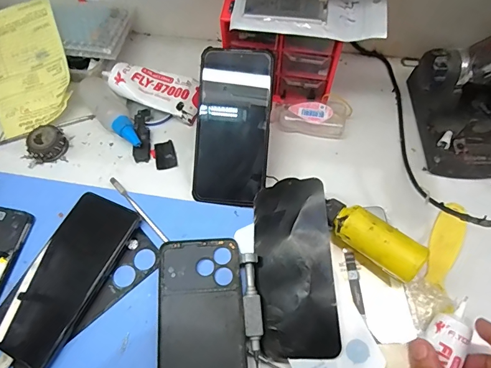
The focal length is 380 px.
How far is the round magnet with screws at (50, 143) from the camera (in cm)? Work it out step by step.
Opposite edges: (25, 143), (69, 143)
Physical size across the view ~ 5.1 cm
Size in pixels = 69 - 25 = 44 px
Distance from the camera = focal length * physical size / size in pixels = 380 * 5.1 / 44 = 44.0 cm
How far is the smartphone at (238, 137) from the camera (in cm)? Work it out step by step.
Opposite edges: (238, 49), (227, 205)
Physical size across the view ~ 16.5 cm
Size in pixels = sqrt((238 - 227)**2 + (205 - 49)**2) = 156 px
Distance from the camera = focal length * physical size / size in pixels = 380 * 16.5 / 156 = 40.2 cm
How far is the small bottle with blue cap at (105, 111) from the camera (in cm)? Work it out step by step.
Opposite edges: (83, 78), (140, 145)
Physical size across the view ~ 10.4 cm
Size in pixels = sqrt((140 - 83)**2 + (145 - 78)**2) = 88 px
Distance from the camera = focal length * physical size / size in pixels = 380 * 10.4 / 88 = 44.9 cm
